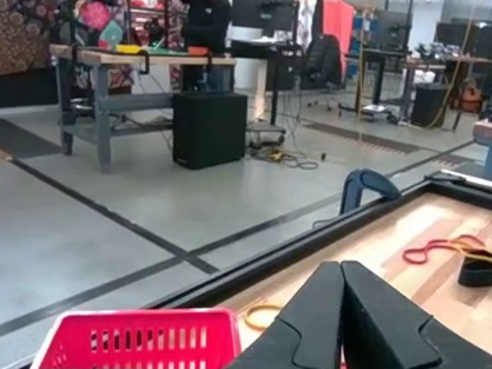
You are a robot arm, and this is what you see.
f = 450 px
[request] I need the approach-axis distance from the fingertips to the red basket seen at (176, 340).
A) 5.9 inches B) 1.5 inches C) 3.0 inches D) 11.8 inches
[reply] A
[request] Determine the lateral and vertical displacement of the end effector required to align it with the red basket seen at (176, 340) in the gripper frame.
A) right 3.7 inches; down 5.1 inches B) left 3.7 inches; down 5.1 inches C) left 3.7 inches; up 5.1 inches D) right 3.7 inches; up 5.1 inches
[reply] B
